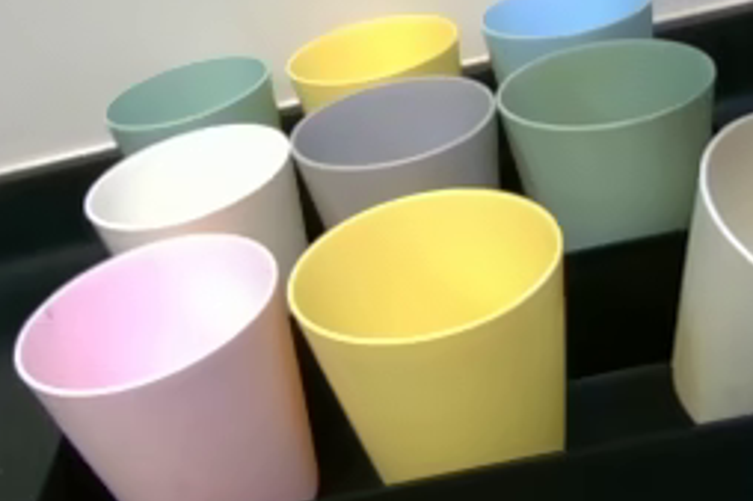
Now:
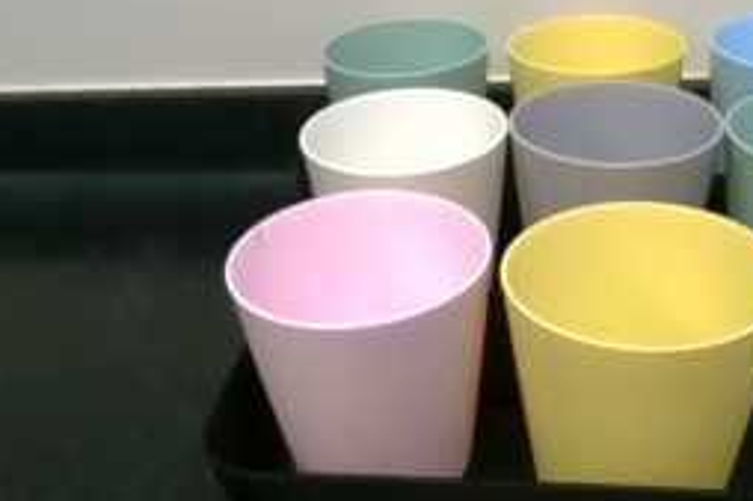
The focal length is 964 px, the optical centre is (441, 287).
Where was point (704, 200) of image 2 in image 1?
[491, 177]
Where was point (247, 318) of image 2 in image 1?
[46, 399]
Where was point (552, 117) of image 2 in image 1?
[333, 130]
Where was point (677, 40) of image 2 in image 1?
[448, 28]
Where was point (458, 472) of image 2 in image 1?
[309, 497]
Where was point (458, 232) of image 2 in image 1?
[246, 264]
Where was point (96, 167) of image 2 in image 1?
out of view
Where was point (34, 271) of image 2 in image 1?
out of view
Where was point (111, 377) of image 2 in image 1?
out of view
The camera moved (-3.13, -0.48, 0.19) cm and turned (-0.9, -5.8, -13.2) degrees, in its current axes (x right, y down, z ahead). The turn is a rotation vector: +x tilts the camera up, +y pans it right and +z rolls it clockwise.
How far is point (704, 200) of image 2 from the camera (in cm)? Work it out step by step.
In image 1: (491, 177)
Lens distortion: small
With the camera's turn undone = (491, 177) rotated by (0.9, 5.8, 13.2) degrees = (615, 186)
Parallax in x = 615 - 704 = -89 px
Pixels from centre = 615 - 441 = 174 px
Depth = (focal length * move right - pixels from centre * move ahead) / parallax = (964 * (-3.13) - 174 * 0.19) / (-89) = (-3017.32 - 33.06) / (-89) = -3050.38 / (-89) = 34.3 cm
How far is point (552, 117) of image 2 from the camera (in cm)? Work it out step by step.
In image 1: (333, 130)
Lens distortion: small
With the camera's turn undone = (333, 130) rotated by (0.9, 5.8, 13.2) degrees = (470, 106)
Parallax in x = 470 - 552 = -82 px
Pixels from centre = 470 - 441 = 29 px
Depth = (focal length * move right - pixels from centre * move ahead) / parallax = (964 * (-3.13) - 29 * 0.19) / (-82) = (-3017.32 - 5.51) / (-82) = -3022.83 / (-82) = 36.9 cm
